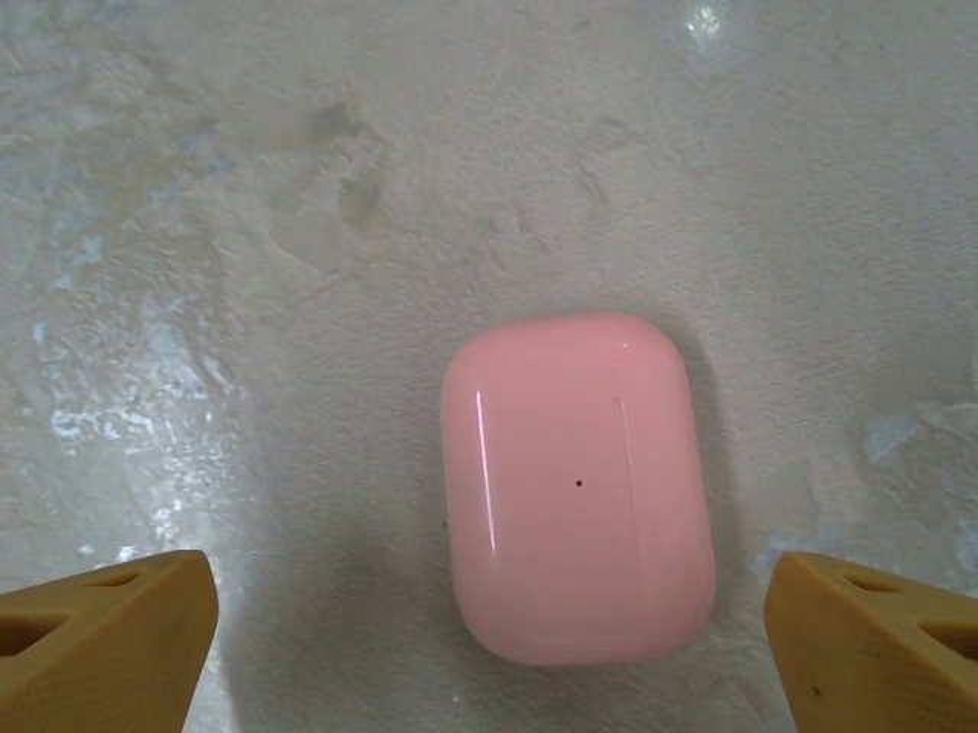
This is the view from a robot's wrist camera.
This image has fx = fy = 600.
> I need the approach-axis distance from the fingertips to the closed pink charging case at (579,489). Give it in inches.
Roughly 0.4 inches
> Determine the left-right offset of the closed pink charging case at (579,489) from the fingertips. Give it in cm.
1.5 centimeters right
